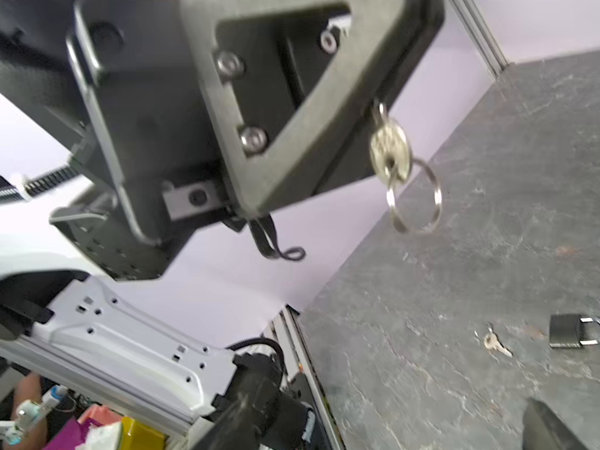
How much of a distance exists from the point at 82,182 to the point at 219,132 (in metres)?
0.225

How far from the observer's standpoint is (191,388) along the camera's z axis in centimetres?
45.8

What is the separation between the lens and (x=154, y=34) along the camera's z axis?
0.121 metres

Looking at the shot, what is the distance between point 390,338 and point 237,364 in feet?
0.674

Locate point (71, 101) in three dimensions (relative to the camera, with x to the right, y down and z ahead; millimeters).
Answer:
(-98, -52, 191)

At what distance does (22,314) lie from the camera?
16.57 inches

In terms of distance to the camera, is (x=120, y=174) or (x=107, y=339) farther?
(x=107, y=339)

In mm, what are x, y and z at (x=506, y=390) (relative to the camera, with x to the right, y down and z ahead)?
(207, 157, 338)

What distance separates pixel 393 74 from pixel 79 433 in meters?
0.982

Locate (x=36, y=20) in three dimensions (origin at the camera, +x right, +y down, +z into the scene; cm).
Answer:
(-10.6, -8.0, 18.2)

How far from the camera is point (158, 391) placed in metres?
0.464

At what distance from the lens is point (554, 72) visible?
59.2 cm

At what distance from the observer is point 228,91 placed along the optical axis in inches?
4.54

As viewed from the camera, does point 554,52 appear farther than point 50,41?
Yes

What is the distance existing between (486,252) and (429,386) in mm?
183

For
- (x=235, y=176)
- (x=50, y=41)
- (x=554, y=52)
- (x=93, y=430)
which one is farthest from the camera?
(x=93, y=430)

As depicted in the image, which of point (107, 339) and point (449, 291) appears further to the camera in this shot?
point (449, 291)

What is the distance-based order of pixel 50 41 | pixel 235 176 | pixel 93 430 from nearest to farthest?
pixel 235 176, pixel 50 41, pixel 93 430

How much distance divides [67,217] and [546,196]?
505 mm

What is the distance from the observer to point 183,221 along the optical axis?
0.136 meters

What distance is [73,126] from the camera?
0.666ft

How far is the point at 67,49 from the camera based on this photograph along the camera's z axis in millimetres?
184

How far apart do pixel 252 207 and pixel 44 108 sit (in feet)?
0.439
